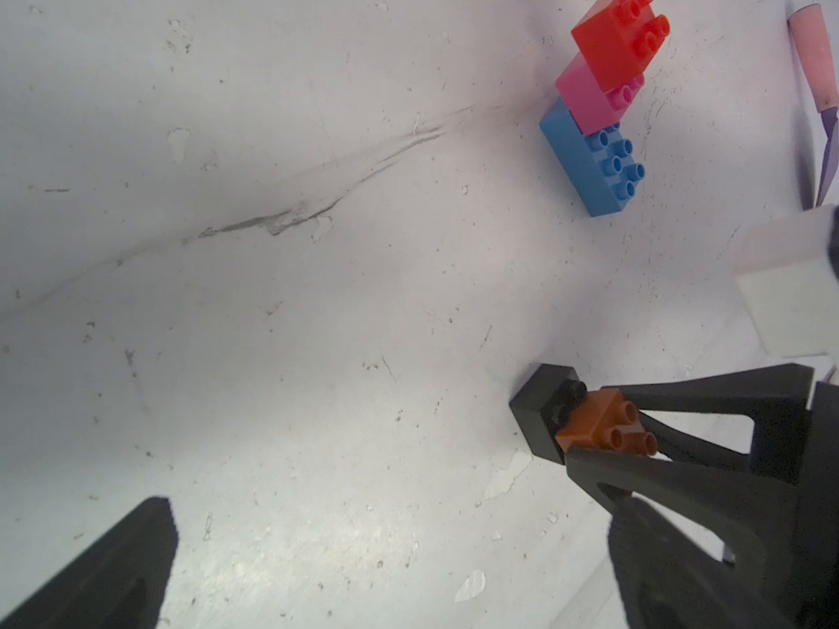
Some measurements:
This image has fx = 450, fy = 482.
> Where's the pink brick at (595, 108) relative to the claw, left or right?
To center on the pink brick at (595, 108), the arm must translate right.
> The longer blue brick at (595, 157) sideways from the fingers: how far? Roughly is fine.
The horizontal offset in the image from the tool tip to the longer blue brick at (595, 157) is 11 cm right.
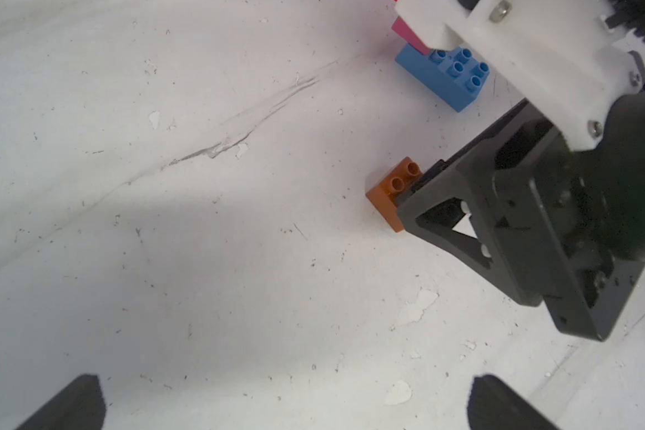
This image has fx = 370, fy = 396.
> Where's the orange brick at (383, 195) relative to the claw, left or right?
To center on the orange brick at (383, 195), the arm must translate right.
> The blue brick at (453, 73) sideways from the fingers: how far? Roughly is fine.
The horizontal offset in the image from the tool tip to the blue brick at (453, 73) is 12 cm right.
